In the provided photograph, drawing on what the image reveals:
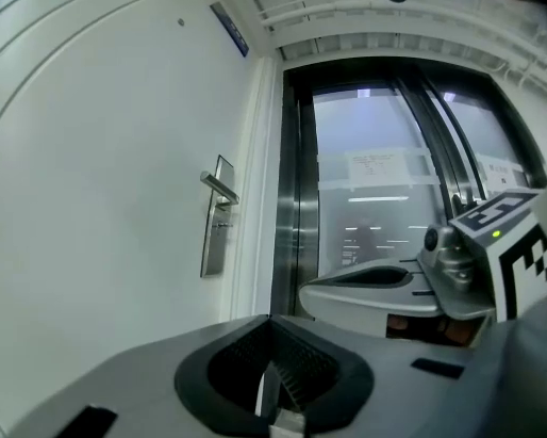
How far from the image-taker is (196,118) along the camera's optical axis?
34.8 cm

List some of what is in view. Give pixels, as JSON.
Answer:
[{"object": "key", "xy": [287, 430]}]

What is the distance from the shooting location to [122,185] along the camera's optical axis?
0.656 ft

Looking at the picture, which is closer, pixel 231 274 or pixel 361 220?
pixel 231 274

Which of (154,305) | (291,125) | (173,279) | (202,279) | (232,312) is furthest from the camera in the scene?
(291,125)

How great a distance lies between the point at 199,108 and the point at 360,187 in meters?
0.739

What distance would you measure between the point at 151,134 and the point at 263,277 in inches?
21.40

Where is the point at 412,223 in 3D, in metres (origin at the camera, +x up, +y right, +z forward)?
(-0.005, 0.643, 0.614)

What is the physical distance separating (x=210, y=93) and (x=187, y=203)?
0.333m

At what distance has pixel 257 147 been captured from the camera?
1.827ft

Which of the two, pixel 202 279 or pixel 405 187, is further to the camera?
pixel 405 187

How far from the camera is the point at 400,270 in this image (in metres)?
0.101

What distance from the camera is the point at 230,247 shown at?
431 mm

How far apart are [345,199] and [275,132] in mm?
481

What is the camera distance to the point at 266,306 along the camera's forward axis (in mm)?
593

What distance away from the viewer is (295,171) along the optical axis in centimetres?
79.6

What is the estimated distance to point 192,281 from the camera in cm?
31.8

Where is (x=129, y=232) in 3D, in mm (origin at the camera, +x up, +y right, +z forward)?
(-17, -234, 207)
